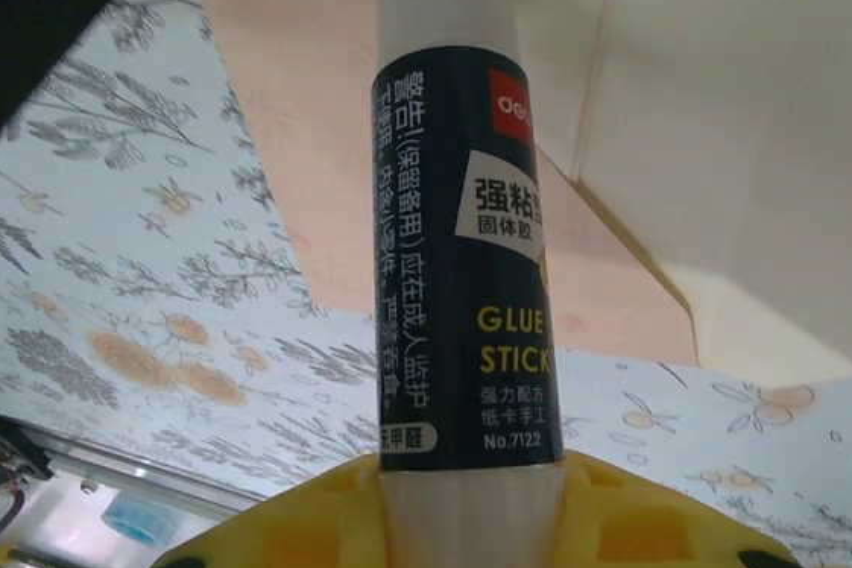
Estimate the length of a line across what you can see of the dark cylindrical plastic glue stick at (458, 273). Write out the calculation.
True span: about 2.4 cm
Edges: (377, 277), (546, 270)
Span in the image = sqrt((546 - 377)^2 + (277 - 270)^2) = 169 px
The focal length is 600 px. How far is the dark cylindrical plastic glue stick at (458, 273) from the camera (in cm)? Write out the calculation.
Depth = focal length * true span / span in the image = 600 * 2.4 / 169 = 8.5 cm
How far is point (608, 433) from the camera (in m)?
0.188
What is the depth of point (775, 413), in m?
0.158
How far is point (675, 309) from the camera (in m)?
0.143
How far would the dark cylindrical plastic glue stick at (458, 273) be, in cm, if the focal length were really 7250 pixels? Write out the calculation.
Depth = focal length * true span / span in the image = 7250 * 2.4 / 169 = 103.0 cm
